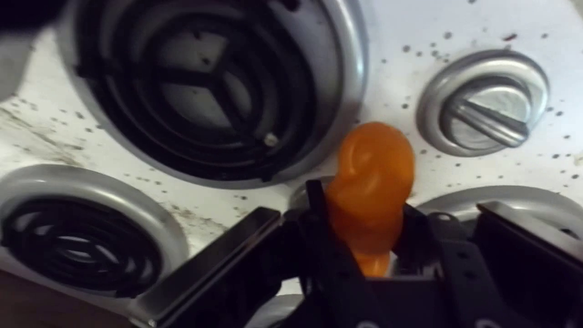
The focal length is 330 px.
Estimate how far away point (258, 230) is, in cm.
11.5
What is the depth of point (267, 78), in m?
0.146
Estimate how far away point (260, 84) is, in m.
0.148
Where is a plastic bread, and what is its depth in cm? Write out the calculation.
Pixel: (375, 168)
Edges: (326, 186), (402, 207)
Size in the image = √((402 - 326)² + (207 - 186)²) = 79 px
Real size ≈ 3.3 cm
Depth = focal length · real size / size in the image = 330 · 3.3 / 79 = 13.8 cm
